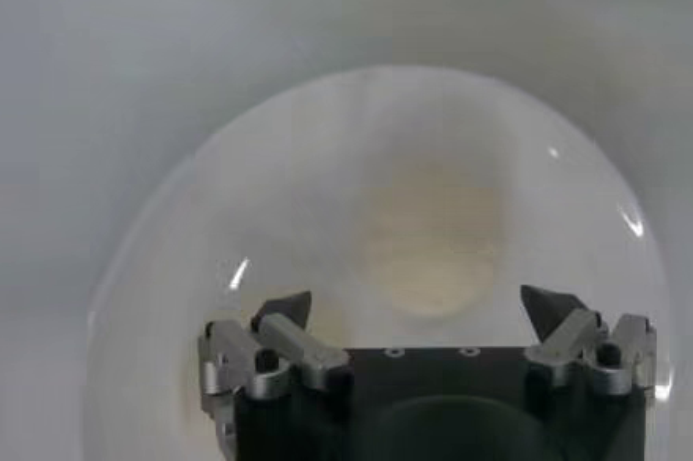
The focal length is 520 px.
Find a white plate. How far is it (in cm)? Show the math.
Position in the image: (400, 192)
Endpoints: (113, 264), (660, 262)
Span in pixels = √((660 − 113)² + (264 − 262)²) = 547 px
Physical span ≈ 28.4 cm
Distance from the camera = focal length × physical span / span in pixels = 520 × 28.4 / 547 = 27.0 cm
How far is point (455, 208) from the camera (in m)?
0.29
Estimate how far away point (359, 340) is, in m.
0.28
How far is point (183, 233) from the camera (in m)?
0.24
